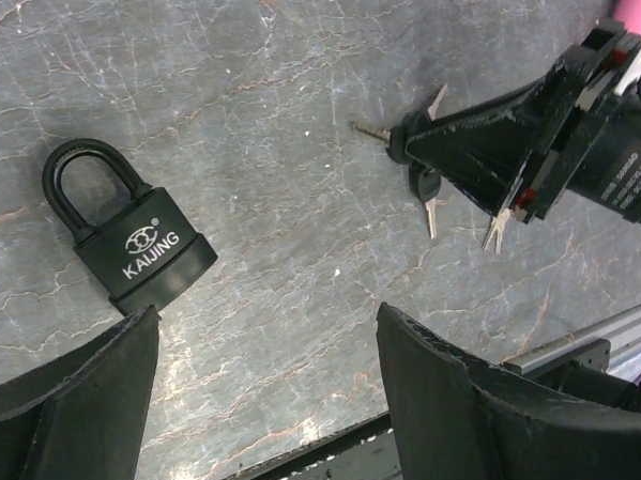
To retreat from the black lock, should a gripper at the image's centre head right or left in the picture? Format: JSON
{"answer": "right"}
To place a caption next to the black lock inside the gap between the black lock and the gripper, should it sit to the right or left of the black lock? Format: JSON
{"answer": "right"}
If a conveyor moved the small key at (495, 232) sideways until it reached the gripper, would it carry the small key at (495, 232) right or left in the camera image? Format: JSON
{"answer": "left"}
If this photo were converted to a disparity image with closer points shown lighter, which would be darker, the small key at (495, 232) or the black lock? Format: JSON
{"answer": "the small key"}
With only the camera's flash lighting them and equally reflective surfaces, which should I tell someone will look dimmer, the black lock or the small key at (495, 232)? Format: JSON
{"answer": "the small key"}
